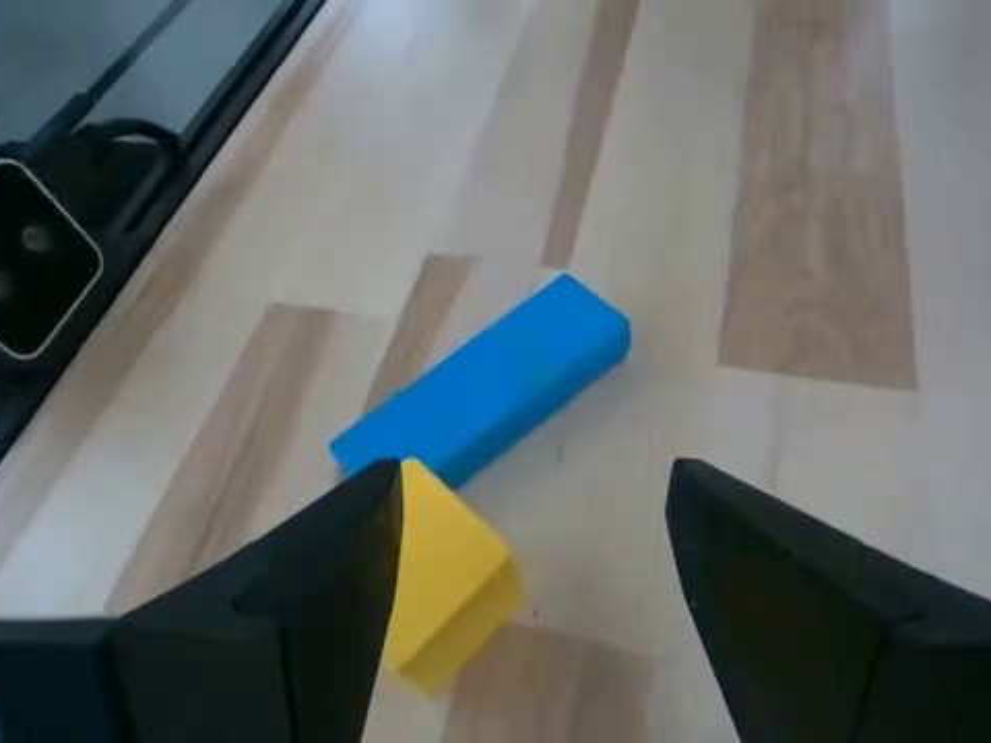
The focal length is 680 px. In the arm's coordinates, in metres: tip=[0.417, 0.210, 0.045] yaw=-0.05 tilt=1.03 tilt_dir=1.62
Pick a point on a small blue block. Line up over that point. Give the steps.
Small blue block: pixel (510, 378)
Where the gripper would land: (560, 591)
Error right in the image ≈ -0.007 m
Error up in the image ≈ 0.045 m
Image right, in the arm's axes = (cos(yaw), sin(yaw)) = (cos(-0.05), sin(-0.05)) = (0.999, -0.050)
Image up, in the arm's axes = (-sin(yaw), cos(yaw)) = (0.050, 0.999)
Move = error right × image right + error up × image up = -0.007 × (0.999, -0.050) + 0.045 × (0.050, 0.999) = (-0.005, 0.045) m
New position = tip + move = (0.417, 0.210) + (-0.005, 0.045) = (0.412, 0.255) m
Length of the move = √((-0.005)² + 0.045²) = 0.045 m
Lined up before the move (within 0.02 m)? 0.045 ≥ 0.02, so no
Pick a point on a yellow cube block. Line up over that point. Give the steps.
Yellow cube block: pixel (459, 576)
Where the gripper would land: (560, 591)
Error right in the image ≈ -0.017 m
Error up in the image ≈ -0.006 m, ignoring height (the point only appears above the landing spot because of the viewpoint)
Image right, in the arm's axes = (cos(yaw), sin(yaw)) = (cos(-0.05), sin(-0.05)) = (0.999, -0.050)
Image up, in the arm's axes = (-sin(yaw), cos(yaw)) = (0.050, 0.999)
Move = error right × image right + error up × image up = -0.017 × (0.999, -0.050) + (-0.006) × (0.050, 0.999) = (-0.017, -0.005) m
New position = tip + move = (0.417, 0.210) + (-0.017, -0.005) = (0.400, 0.205) m
Length of the move = √((-0.017)² + (-0.005)²) = 0.018 m
Lined up before the move (within 0.02 m)? 0.018 < 0.02, so yes
